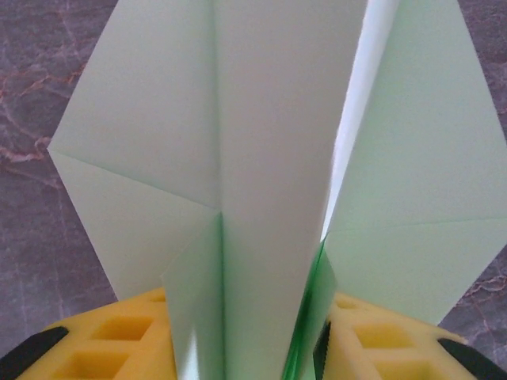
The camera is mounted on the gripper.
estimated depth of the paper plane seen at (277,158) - 98 millimeters
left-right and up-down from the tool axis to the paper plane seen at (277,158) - 7 millimeters right and 38 millimeters up
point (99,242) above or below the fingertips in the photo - above
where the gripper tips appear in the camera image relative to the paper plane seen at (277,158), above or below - below
